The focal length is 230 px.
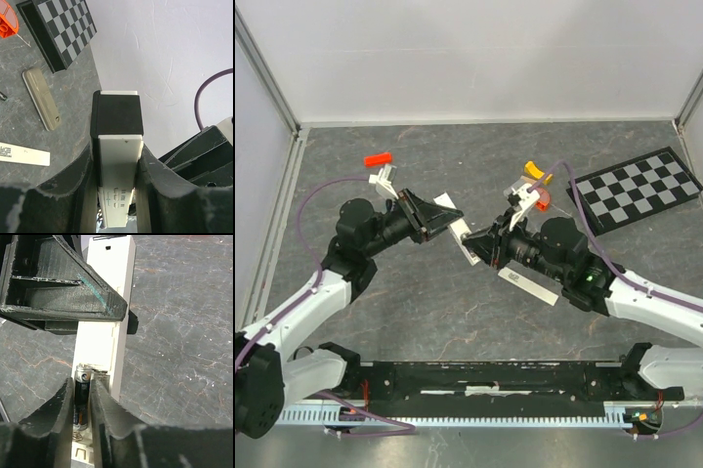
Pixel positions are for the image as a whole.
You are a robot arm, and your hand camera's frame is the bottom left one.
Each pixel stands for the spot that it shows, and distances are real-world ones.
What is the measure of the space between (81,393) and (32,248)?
0.365 feet

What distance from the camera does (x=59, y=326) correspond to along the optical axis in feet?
0.603

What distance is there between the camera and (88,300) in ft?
0.482

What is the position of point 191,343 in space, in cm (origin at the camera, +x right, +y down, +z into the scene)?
(12.0, -1.3, 40.1)

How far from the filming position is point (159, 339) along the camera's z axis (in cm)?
42.3

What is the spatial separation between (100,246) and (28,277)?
0.053 meters

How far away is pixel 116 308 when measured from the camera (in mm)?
142

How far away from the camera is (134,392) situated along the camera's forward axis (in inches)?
15.22

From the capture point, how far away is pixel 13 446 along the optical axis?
31 millimetres

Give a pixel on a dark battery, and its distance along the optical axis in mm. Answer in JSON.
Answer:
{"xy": [82, 379], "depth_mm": 141}

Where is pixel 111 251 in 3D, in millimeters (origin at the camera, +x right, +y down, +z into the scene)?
(-4, -66, 155)

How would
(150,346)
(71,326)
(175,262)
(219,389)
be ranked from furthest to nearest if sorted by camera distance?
(175,262) > (150,346) > (219,389) > (71,326)

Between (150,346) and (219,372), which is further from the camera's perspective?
(150,346)

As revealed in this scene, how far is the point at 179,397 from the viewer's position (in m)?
0.361

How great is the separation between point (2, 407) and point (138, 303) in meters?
0.353

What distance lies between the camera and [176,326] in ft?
1.399

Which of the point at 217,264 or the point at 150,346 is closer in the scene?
the point at 150,346

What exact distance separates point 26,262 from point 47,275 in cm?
1.8
